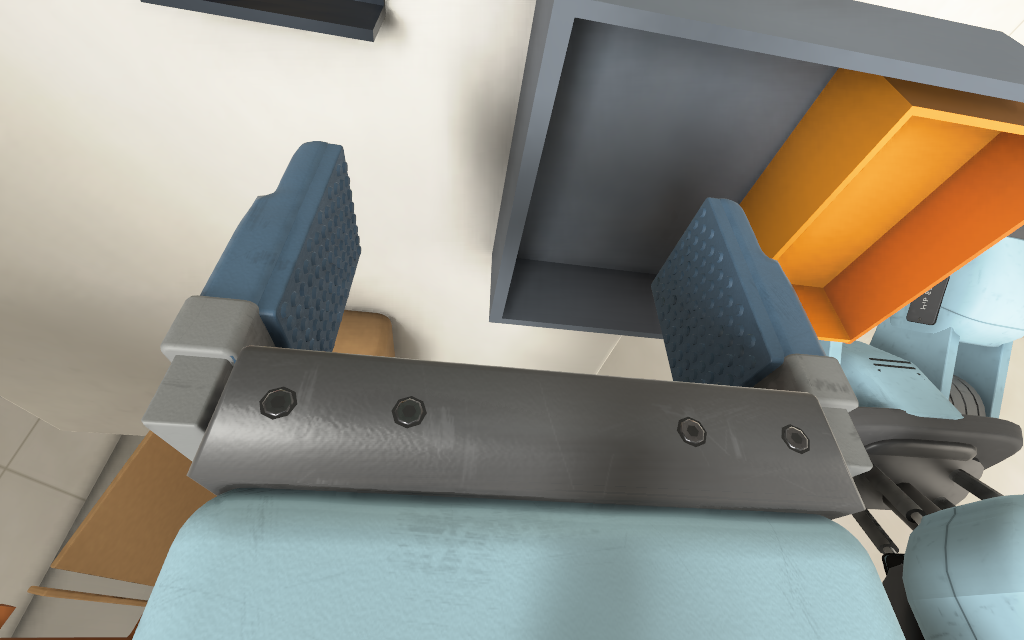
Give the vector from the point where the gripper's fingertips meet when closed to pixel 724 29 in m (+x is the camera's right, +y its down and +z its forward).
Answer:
(0.062, -0.061, 0.006)

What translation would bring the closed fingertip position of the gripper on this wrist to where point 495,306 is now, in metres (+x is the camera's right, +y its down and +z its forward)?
(-0.012, 0.020, 0.119)

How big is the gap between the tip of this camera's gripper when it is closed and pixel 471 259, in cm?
17.2

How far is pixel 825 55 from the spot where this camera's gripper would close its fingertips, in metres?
0.113

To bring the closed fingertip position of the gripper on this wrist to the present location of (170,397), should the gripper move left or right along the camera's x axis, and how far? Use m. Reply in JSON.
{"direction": "left", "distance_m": 0.054}

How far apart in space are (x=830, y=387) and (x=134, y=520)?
0.365 metres

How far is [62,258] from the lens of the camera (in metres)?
0.299

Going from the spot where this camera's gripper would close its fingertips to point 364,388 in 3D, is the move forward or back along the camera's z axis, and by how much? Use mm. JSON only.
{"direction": "back", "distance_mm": 65}

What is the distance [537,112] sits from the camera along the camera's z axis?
0.511ft

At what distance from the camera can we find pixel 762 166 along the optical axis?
23.0 cm

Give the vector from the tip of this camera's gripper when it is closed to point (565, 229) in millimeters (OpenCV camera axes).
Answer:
(30, -27, 138)

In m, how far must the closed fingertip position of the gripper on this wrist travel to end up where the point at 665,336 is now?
0.055

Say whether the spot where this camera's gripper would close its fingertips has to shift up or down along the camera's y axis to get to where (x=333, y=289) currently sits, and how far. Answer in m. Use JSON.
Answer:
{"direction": "down", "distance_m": 0.020}

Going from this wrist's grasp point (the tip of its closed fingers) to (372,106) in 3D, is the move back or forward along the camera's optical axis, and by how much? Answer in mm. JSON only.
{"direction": "forward", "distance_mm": 83}

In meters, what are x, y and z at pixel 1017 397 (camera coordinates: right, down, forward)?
(1.611, 0.247, 1.399)

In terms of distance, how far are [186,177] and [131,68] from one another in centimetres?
5.9

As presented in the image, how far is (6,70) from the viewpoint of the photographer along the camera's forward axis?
19.9 centimetres

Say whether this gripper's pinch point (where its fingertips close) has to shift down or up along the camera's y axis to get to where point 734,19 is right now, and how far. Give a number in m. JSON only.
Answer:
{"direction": "up", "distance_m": 0.067}

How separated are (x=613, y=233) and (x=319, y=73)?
17.5 cm

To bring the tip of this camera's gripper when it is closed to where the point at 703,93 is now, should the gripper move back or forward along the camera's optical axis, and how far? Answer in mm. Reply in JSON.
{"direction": "forward", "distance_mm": 71}
